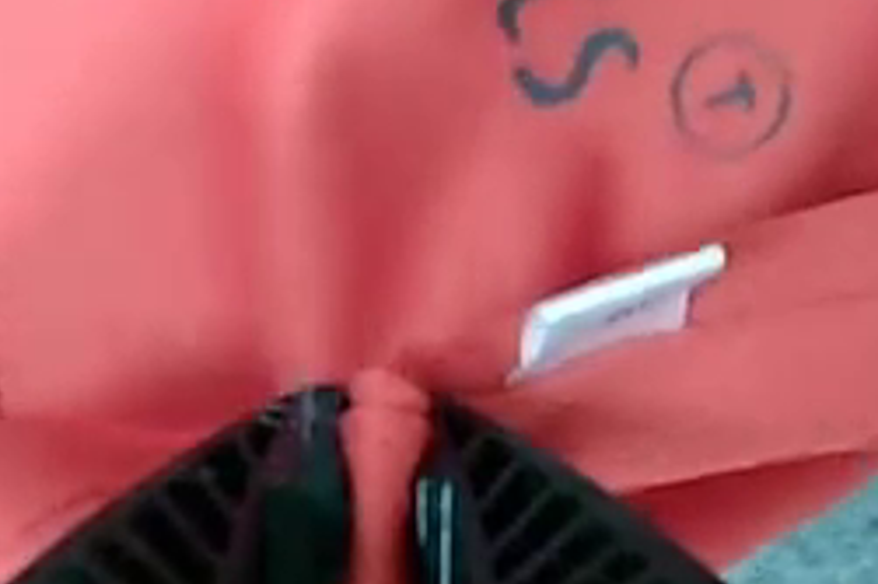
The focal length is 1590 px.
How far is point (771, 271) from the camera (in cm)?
15.0
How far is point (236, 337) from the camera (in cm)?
15.9
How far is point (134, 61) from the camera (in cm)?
14.9
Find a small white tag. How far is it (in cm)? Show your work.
Pixel: (596, 316)
Opposite edges: (522, 342), (708, 281)
Span in pixels = √((708 - 522)² + (342 - 281)²) = 196 px
True span ≈ 1.8 cm
Depth = focal length × true span / span in pixels = 1590 × 1.8 / 196 = 14.6 cm
